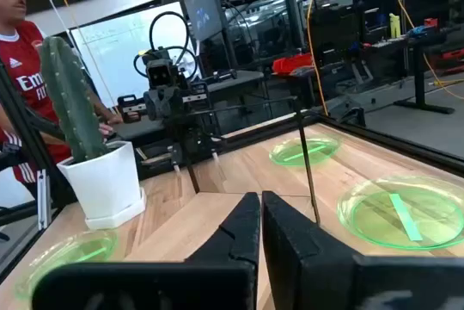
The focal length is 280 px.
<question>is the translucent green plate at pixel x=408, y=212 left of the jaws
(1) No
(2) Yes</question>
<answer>(1)</answer>
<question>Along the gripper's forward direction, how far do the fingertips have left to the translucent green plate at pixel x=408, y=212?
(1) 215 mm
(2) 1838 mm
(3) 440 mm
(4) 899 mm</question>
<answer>(1)</answer>
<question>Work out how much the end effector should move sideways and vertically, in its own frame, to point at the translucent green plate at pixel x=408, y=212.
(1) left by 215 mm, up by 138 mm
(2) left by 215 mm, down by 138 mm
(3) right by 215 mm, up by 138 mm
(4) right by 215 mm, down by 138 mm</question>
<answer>(4)</answer>
